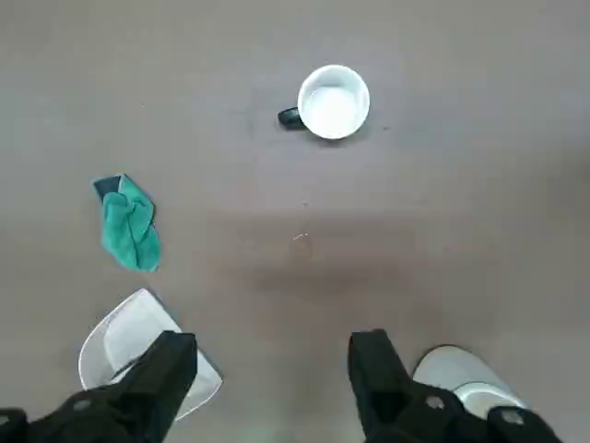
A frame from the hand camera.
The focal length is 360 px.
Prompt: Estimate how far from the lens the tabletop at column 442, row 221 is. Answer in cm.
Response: The tabletop at column 442, row 221 is at a depth of 58.4 centimetres.

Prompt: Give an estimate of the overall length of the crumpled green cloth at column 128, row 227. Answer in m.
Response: The longest side of the crumpled green cloth at column 128, row 227 is approximately 0.156 metres.

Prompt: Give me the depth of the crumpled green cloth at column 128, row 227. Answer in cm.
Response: The crumpled green cloth at column 128, row 227 sits 56.5 centimetres from the camera.

